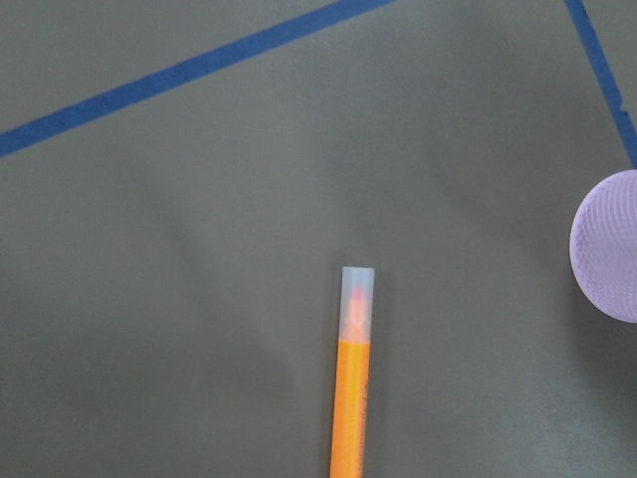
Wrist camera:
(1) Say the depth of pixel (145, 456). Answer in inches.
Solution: Estimated at 8.6 inches.
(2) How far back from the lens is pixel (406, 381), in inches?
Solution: It's roughly 9.3 inches from the lens.
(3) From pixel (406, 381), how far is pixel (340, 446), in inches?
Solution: Roughly 1.8 inches in a straight line.
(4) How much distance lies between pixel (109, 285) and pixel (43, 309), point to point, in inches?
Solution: The distance is about 1.2 inches.
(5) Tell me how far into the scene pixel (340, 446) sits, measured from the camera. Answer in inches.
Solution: I'd say 8.8 inches.
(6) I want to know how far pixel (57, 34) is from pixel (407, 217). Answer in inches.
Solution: About 7.4 inches apart.
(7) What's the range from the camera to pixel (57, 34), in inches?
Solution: The camera is 8.4 inches from pixel (57, 34).
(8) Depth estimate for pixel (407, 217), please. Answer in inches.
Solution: It's roughly 9.3 inches from the lens.
